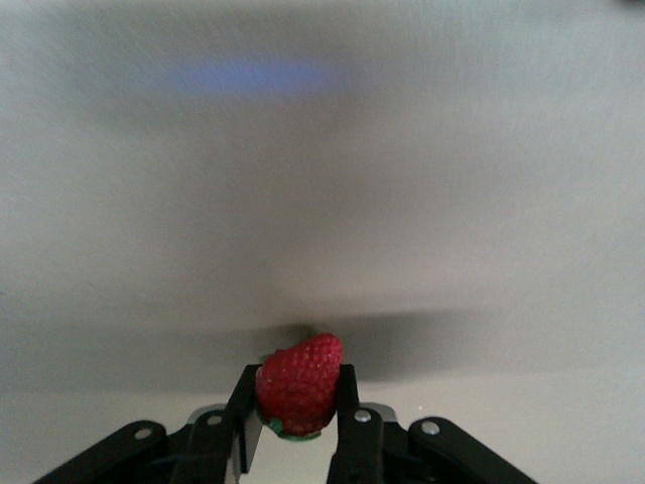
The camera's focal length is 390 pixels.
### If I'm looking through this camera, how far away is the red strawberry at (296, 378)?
13.6 cm or so.

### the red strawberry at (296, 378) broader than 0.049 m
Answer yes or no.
no

